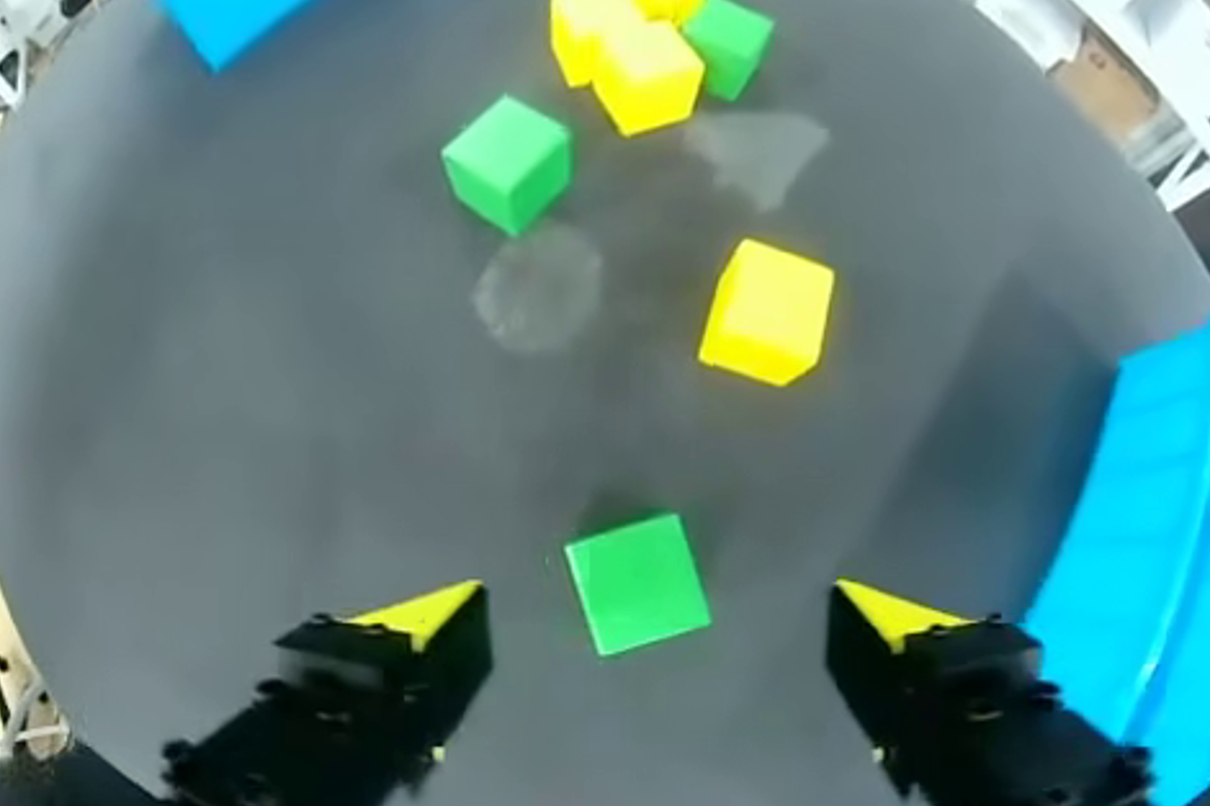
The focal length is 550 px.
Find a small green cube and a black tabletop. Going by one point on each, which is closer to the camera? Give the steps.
Small green cube: pixel (639, 583), depth ≈ 12.4 cm
Black tabletop: pixel (276, 392), depth ≈ 14.9 cm
Comparison: 12.4 < 14.9
Answer: small green cube
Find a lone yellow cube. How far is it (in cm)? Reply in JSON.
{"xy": [768, 310], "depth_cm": 14.9}
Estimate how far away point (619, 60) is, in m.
0.164
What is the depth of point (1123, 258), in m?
0.224
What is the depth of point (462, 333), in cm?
16.4
